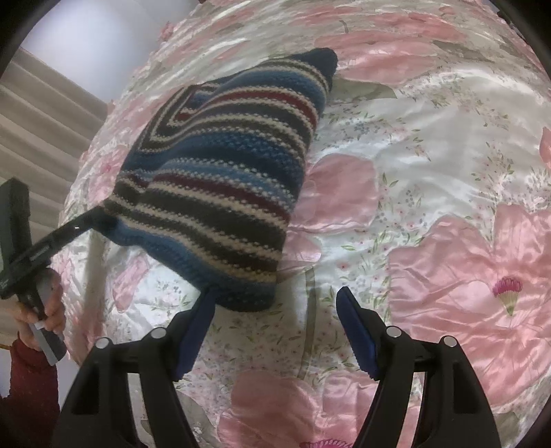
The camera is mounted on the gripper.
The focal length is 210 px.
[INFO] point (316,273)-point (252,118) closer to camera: Point (252,118).
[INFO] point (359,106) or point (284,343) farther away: Point (359,106).
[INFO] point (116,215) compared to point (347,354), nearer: Point (347,354).
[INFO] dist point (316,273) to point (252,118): 13 centimeters.
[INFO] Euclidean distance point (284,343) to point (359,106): 25 centimeters.
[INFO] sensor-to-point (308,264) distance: 17 centimeters.
